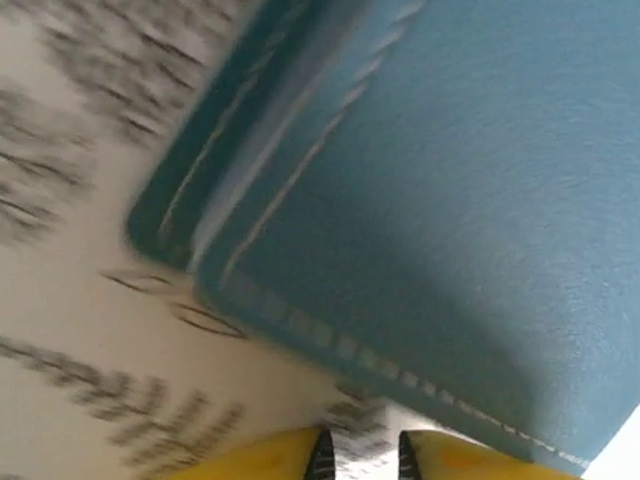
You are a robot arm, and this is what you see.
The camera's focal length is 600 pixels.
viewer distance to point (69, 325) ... 74 millimeters.
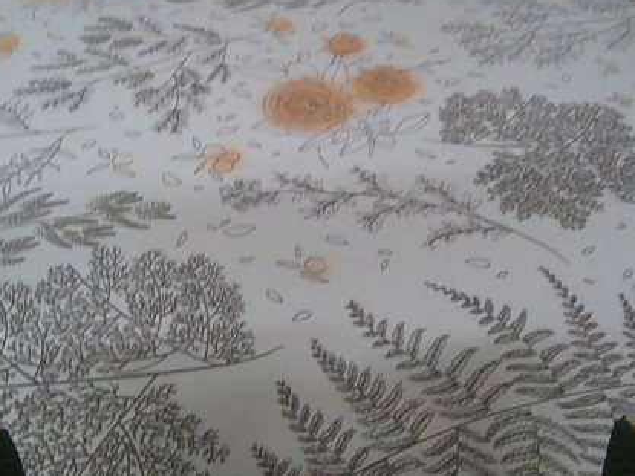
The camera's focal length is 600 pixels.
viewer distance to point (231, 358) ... 187 millimeters.
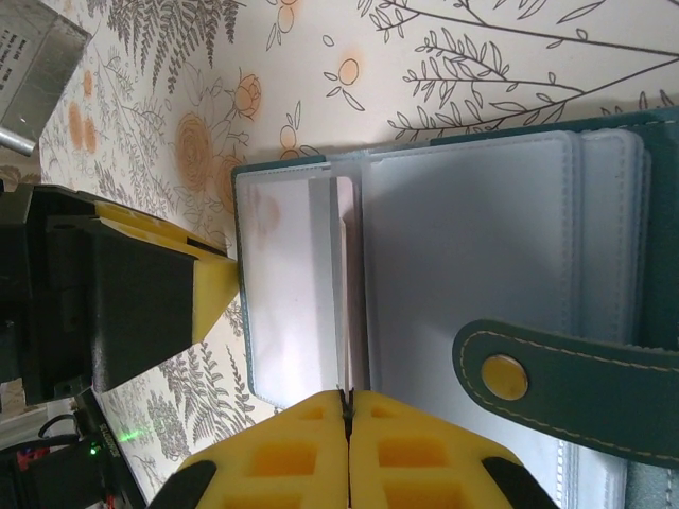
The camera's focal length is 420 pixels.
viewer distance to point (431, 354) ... 116 millimeters.
